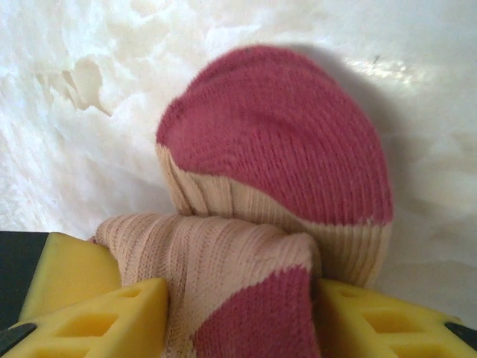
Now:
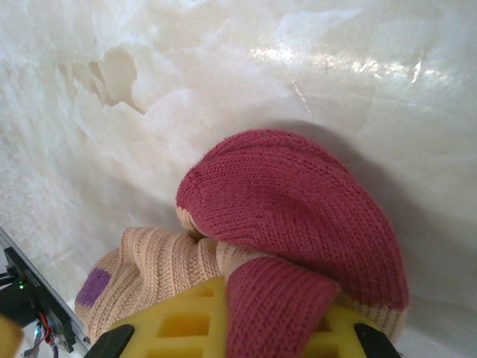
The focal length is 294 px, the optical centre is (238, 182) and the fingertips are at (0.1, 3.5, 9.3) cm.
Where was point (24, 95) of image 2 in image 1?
[6, 102]
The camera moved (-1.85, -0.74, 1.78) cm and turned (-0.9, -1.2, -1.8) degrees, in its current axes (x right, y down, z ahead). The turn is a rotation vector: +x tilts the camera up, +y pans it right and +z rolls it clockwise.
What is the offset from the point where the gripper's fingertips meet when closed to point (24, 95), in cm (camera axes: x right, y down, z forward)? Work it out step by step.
Match in image 1: (6, 102)
Lens distortion: small
Corrected for the turn = (6, 102) rotated by (0.9, 1.2, 1.8) degrees = (17, 91)
Parallax in x = 17 - 24 = -7 px, too small to triangulate
Estimated depth: about 21.5 cm
Right of the camera: about -15.9 cm
Down from the camera: about -6.5 cm
From the fingertips = (right, down, depth) - fingertips = (-15.9, -6.5, 21.5) - (0.1, 3.5, 9.3) = (-16.0, -10.0, 12.2) cm
Is that point where the fingertips would close? no
